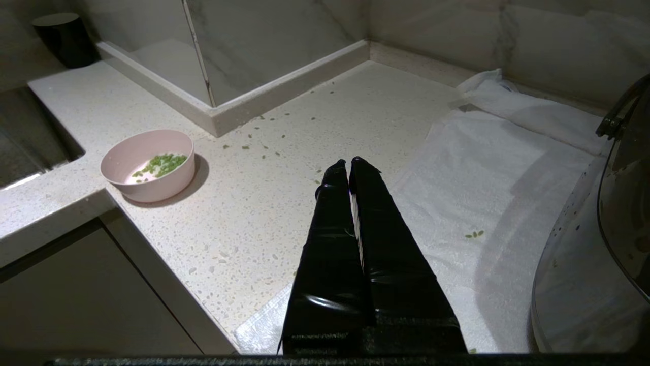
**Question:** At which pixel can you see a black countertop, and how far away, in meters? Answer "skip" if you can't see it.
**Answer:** skip

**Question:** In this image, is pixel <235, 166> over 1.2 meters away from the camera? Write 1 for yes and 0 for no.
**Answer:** 0

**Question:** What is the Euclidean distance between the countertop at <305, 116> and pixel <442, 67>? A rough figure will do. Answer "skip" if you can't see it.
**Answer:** About 0.30 meters.

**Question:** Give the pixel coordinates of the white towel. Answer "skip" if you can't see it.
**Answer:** <482, 168>

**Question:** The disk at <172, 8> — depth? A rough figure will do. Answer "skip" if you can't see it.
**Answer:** skip

